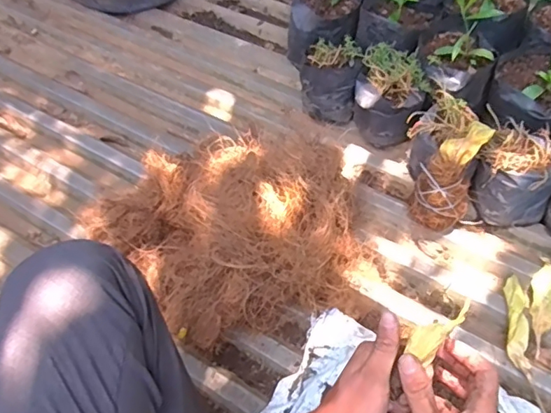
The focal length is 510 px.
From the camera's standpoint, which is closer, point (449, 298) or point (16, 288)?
point (16, 288)

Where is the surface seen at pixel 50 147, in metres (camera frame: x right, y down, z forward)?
(-0.453, -0.119, 1.055)

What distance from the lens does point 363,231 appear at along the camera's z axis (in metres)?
0.88

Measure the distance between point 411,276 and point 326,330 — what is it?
0.579 ft

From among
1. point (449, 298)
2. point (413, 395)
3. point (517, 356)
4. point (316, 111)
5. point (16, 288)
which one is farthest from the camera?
point (316, 111)

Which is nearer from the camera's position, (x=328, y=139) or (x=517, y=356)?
(x=517, y=356)

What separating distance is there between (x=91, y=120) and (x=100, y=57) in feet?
0.69

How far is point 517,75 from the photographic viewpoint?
896mm

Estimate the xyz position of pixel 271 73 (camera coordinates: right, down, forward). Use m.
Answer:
(-0.009, -0.302, 1.160)

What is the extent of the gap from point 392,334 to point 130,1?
1111 millimetres

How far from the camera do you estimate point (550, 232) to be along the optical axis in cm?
83.0

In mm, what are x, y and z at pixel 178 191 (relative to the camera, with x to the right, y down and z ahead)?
(-153, -24, 816)

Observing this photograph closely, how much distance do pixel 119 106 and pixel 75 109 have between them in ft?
0.31

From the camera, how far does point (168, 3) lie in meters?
1.29

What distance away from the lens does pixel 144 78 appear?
1.17 meters

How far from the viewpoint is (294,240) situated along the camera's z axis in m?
0.71

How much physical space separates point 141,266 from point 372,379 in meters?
0.46

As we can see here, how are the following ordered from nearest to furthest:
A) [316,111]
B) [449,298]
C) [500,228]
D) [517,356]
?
1. [517,356]
2. [449,298]
3. [500,228]
4. [316,111]

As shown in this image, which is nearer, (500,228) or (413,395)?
(413,395)

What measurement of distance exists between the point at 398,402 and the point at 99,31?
1154 mm

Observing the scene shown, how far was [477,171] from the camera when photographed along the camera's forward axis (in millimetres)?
824

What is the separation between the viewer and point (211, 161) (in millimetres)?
762

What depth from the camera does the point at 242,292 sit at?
2.372 feet
